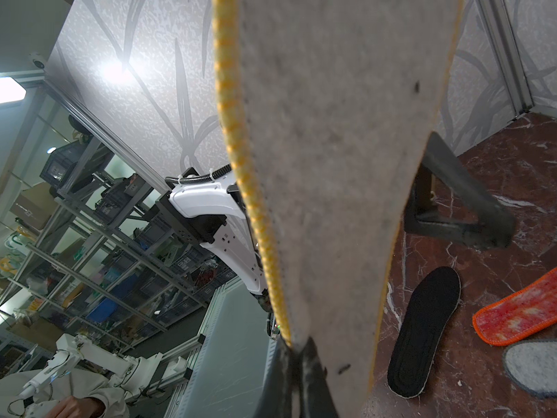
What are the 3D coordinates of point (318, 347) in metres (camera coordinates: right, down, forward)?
(0.014, 0.046, 0.082)

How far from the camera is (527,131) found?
0.52 meters

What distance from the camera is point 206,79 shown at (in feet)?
2.33

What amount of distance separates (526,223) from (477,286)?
14.3cm

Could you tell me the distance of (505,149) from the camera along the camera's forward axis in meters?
0.53

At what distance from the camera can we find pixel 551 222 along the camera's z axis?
1.228 feet

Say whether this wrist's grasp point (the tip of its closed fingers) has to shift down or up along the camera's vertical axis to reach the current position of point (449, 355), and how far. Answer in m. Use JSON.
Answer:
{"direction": "down", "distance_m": 0.167}

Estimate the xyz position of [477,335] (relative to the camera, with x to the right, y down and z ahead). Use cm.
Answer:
(31.3, 18.6, 34.9)

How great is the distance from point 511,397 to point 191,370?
35.00 inches

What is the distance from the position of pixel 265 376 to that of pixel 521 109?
946 millimetres

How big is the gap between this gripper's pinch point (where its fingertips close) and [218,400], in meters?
0.74

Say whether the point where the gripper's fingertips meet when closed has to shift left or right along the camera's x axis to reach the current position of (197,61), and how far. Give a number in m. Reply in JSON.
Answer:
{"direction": "left", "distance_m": 0.235}

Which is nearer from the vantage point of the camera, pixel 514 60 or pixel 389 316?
pixel 389 316

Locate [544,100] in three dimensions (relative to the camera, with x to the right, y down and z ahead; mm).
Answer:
(657, -249, 542)

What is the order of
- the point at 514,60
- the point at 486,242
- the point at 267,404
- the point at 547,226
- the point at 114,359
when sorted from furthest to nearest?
the point at 114,359, the point at 514,60, the point at 547,226, the point at 486,242, the point at 267,404

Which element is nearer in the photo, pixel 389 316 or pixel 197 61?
pixel 389 316

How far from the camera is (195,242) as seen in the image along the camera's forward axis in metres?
0.48

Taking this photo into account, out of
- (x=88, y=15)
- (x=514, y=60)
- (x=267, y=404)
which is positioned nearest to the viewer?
(x=267, y=404)

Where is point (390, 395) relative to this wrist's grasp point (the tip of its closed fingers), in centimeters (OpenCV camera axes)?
(18.2, 24.1, 28.8)

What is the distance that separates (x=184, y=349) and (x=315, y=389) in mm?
1072

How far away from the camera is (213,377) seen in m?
0.75

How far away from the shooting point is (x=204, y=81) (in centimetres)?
71.3

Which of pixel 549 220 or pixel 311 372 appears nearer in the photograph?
pixel 311 372

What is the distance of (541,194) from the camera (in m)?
0.41

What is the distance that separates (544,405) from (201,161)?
91.1 cm

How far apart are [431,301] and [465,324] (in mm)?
62

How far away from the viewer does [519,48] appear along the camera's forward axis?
527 mm
